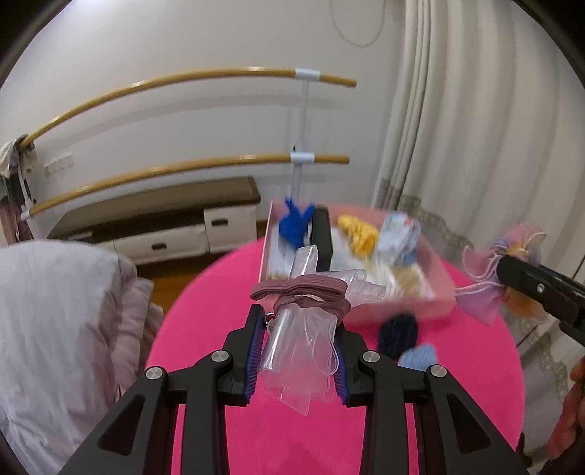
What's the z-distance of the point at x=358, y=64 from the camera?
1116 mm
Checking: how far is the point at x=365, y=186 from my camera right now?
1819 mm
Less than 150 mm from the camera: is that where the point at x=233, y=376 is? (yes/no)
yes
